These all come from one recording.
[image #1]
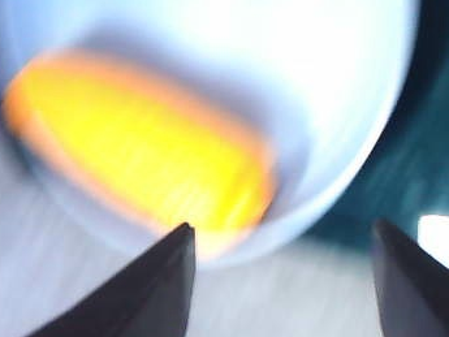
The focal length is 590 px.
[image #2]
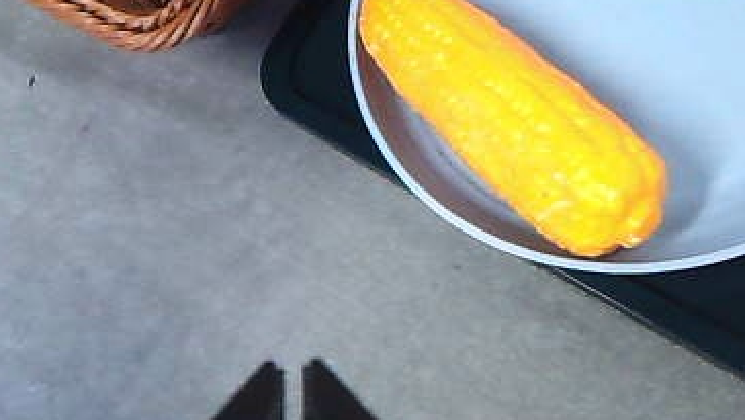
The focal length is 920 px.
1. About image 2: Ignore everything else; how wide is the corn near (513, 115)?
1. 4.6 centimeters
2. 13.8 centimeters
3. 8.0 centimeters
1
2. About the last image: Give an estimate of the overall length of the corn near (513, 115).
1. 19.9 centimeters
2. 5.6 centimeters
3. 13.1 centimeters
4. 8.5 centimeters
3
